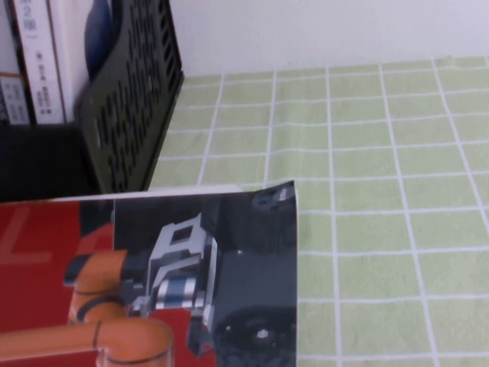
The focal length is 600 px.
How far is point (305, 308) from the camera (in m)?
0.329
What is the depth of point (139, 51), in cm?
40.8
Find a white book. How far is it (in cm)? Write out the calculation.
Pixel: (36, 24)
Edges: (24, 64), (55, 59)
Size in the image = sqrt((55 - 24)^2 + (64 - 59)^2) = 31 px
True size: about 1.5 cm
Depth = focal length * true size / size in the image = 600 * 1.5 / 31 = 29.0 cm
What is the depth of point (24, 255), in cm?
28.3
